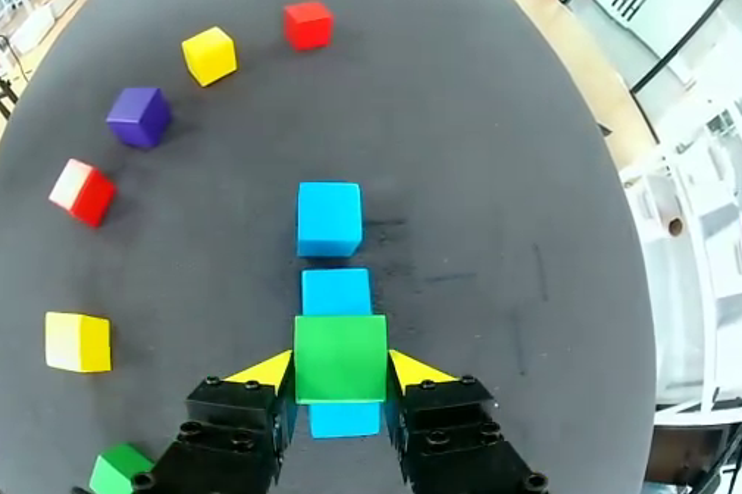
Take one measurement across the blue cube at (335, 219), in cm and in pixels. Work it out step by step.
Real size ≈ 3.0 cm
Opposite edges: (297, 219), (360, 219)
Size in pixels = 360 - 297 = 63 px
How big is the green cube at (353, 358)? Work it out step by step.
Real size ≈ 3.0 cm
Opposite edges: (294, 360), (387, 358)
Size in pixels = √((387 - 294)² + (360 - 358)²) = 93 px
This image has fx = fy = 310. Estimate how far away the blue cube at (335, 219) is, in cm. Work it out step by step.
Depth = focal length · real size / size in pixels = 310 · 3.0 / 63 = 14.8 cm
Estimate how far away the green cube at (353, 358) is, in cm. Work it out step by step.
Depth = focal length · real size / size in pixels = 310 · 3.0 / 93 = 10.0 cm
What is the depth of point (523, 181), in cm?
21.1
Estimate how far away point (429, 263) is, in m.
0.18
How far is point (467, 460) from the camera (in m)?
0.05
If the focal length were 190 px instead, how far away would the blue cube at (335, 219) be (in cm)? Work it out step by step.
Depth = focal length · real size / size in pixels = 190 · 3.0 / 63 = 9.0 cm
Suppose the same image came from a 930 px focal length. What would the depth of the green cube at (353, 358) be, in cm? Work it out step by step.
Depth = focal length · real size / size in pixels = 930 · 3.0 / 93 = 30.0 cm
